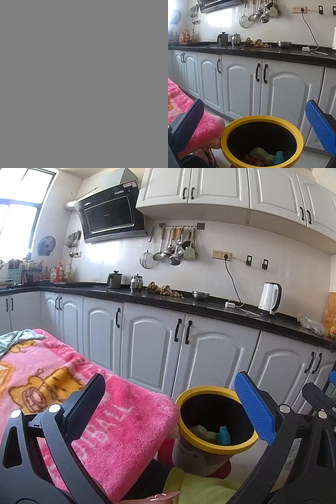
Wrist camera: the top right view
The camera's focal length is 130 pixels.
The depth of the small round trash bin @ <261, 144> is 524 millimeters.
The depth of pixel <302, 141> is 358 millimeters.
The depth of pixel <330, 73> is 581 millimeters.
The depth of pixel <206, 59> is 1155 millimeters.
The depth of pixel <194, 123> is 99 millimeters.
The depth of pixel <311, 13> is 976 millimeters.
